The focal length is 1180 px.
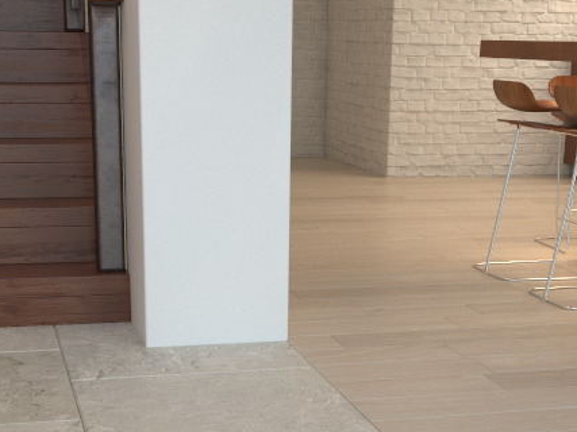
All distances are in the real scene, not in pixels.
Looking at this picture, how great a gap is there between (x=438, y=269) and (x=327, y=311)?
0.96m

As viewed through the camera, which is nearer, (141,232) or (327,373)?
(327,373)

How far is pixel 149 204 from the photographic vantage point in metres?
3.53

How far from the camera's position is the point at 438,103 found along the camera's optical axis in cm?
828

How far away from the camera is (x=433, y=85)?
27.1 feet

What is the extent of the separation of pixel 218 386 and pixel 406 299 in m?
1.33

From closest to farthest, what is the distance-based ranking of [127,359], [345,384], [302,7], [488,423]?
[488,423], [345,384], [127,359], [302,7]

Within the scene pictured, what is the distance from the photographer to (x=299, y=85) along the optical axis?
9619 mm

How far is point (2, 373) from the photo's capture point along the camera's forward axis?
129 inches

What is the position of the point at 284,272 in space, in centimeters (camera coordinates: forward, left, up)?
(366, 1, -18)

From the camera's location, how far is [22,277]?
3826 millimetres

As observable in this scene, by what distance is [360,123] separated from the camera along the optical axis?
8819 mm

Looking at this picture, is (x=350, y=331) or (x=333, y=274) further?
(x=333, y=274)

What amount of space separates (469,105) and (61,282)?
5.01 metres

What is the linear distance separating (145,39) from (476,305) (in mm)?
1565

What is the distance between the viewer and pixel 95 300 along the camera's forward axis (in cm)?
388

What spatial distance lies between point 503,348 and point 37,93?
200cm

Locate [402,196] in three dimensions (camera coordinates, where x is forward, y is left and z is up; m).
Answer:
(7.29, -0.69, 0.11)

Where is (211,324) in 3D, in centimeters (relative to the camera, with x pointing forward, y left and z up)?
(363, 24, -34)

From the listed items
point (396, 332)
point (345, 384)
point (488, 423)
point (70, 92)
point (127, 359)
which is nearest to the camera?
point (488, 423)

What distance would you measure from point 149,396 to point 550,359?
1.23m

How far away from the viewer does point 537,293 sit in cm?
448

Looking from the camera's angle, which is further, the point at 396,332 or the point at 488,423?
the point at 396,332
